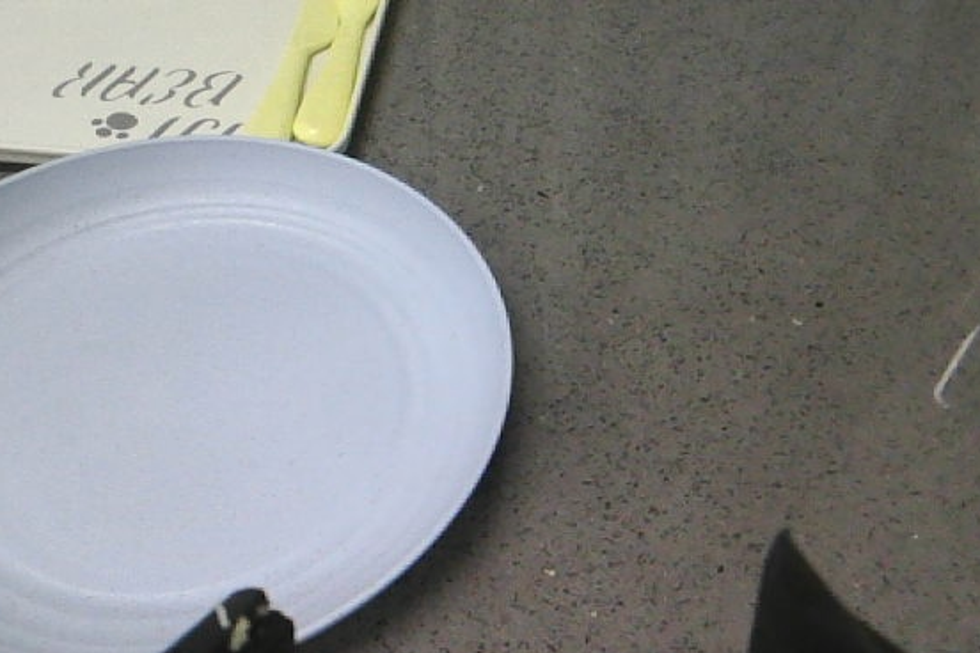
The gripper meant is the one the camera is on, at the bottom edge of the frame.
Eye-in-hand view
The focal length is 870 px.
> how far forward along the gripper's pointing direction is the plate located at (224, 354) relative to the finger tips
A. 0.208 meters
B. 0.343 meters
A.
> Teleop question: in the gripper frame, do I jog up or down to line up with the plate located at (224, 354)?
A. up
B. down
B.
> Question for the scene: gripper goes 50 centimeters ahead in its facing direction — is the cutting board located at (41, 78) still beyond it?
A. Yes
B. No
B.
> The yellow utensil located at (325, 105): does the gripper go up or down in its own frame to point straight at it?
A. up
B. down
A.
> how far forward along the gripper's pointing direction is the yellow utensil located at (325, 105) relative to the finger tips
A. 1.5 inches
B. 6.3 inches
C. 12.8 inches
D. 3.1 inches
C.
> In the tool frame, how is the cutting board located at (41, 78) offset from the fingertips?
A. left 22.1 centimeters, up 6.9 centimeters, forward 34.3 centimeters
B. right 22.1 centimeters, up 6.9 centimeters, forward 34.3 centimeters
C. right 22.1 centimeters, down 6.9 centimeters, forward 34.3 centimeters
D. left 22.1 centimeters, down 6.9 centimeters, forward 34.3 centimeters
A.
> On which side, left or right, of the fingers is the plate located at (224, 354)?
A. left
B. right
A.
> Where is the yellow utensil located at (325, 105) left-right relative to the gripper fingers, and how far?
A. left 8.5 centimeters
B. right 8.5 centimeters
A.
